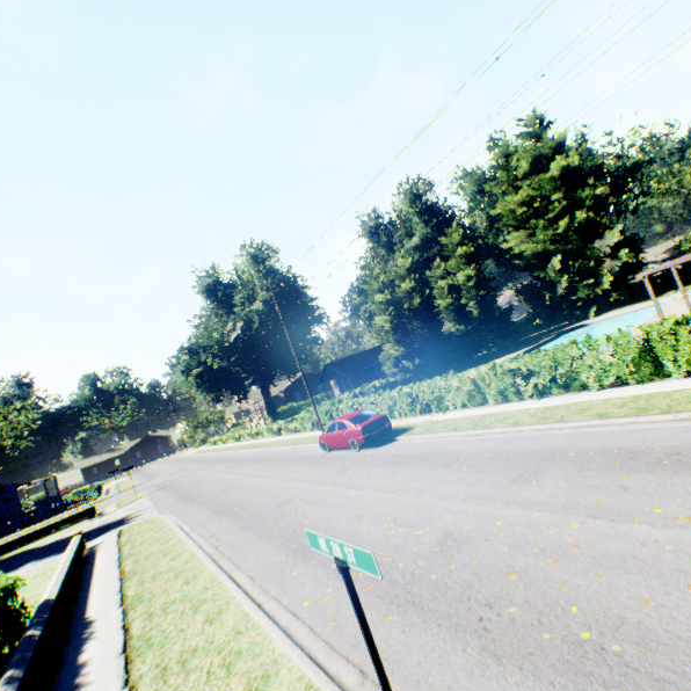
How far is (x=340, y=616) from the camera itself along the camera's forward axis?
584 centimetres

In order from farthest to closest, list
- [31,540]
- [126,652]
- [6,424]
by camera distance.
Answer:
[6,424] → [31,540] → [126,652]

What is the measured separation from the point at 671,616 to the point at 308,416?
92.9 feet

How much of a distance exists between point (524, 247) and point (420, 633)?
149 feet

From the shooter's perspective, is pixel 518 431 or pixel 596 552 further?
pixel 518 431

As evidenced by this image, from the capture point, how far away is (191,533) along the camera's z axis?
45.5 feet

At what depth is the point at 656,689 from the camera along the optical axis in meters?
3.17

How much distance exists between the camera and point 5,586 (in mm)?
9018

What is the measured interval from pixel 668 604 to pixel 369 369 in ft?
155

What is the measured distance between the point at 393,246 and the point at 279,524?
5171 cm

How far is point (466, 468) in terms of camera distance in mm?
10009

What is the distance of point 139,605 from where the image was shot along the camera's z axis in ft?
29.1

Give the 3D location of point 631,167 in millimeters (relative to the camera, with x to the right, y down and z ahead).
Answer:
(31487, -19502, 40282)

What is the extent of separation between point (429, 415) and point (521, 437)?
8.13 m

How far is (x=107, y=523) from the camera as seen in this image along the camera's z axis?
2316 centimetres

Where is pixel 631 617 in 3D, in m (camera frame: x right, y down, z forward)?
(3.12, 2.97, 3.92)

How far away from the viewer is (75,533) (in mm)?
17635

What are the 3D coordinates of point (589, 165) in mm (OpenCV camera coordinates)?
(25559, -18773, 38396)

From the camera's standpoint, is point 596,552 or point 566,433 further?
point 566,433

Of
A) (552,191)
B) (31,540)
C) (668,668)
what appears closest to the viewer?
(668,668)

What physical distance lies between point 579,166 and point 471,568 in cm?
4768

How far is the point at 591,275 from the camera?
40164mm
